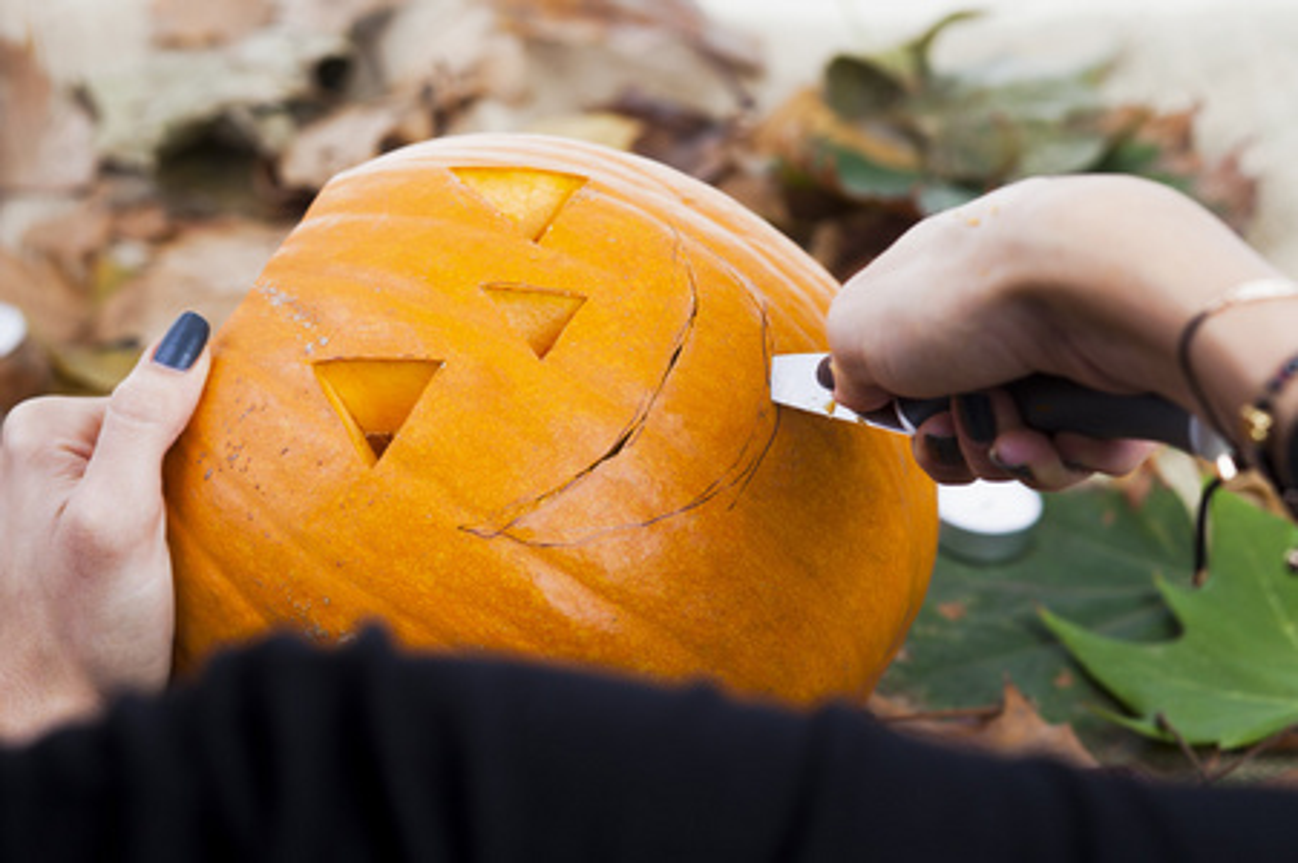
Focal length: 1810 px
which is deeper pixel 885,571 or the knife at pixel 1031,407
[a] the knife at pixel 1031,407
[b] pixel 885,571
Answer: [b] pixel 885,571
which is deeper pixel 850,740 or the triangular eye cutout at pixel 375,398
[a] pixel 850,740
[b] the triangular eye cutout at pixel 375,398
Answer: [b] the triangular eye cutout at pixel 375,398
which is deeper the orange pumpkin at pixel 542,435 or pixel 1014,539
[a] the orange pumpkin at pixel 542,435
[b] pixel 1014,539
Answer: [b] pixel 1014,539
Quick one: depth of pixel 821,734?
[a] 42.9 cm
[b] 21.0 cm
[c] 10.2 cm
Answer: [a] 42.9 cm
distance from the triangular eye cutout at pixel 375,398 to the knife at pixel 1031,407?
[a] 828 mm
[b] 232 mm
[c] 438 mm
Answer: [b] 232 mm
